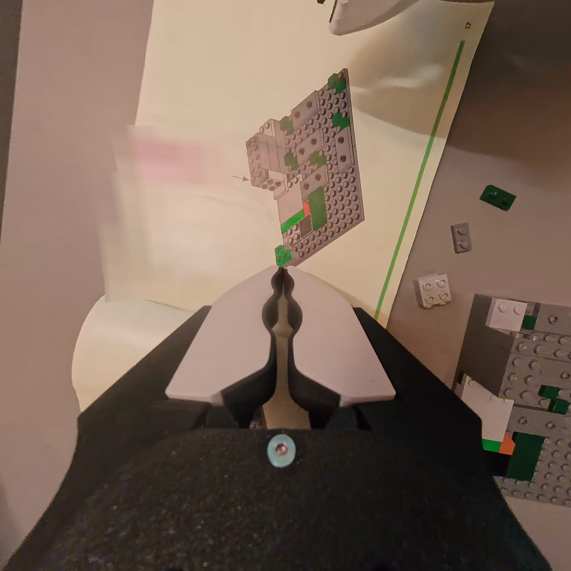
<question>How far away from the viewer does the printed grey-and-green baseplate diagram at [318, 173] sit? [inches] Digits only.</question>
<answer>5.6</answer>
<question>Checking: how far is the dark green plate at [498, 197] from my camera right now? [inches] Digits only.</question>
<answer>5.3</answer>
<question>What's nearer the camera in this picture, point [547, 362] or the partly built grey model at [531, 395]?</question>
<answer>partly built grey model at [531, 395]</answer>
<question>How far is the partly built grey model at [531, 395] from the open instruction booklet at [216, 92]? [inches] Digits only.</question>
<answer>9.2</answer>
<question>what is distance between the printed grey-and-green baseplate diagram at [318, 173] and point [384, 118]
[inches] Digits only.</question>
<answer>1.8</answer>
